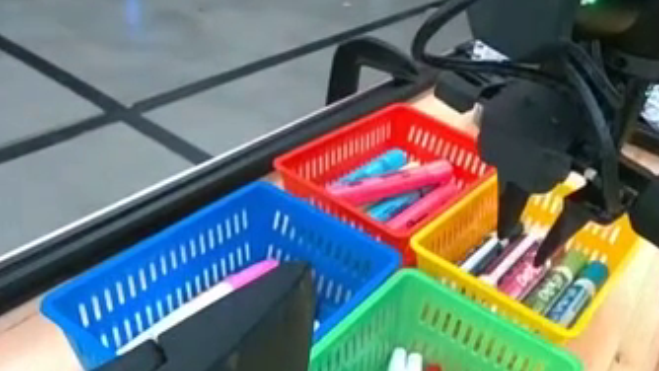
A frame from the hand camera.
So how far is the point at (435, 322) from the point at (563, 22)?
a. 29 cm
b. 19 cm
b. 19 cm
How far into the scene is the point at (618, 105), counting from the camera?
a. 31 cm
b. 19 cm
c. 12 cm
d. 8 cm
a. 31 cm
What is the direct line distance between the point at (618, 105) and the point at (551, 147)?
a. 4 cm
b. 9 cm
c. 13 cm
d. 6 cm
a. 4 cm
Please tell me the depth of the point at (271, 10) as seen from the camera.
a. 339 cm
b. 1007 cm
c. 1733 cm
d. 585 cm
a. 339 cm
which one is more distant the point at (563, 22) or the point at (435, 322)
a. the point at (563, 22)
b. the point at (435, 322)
b. the point at (435, 322)
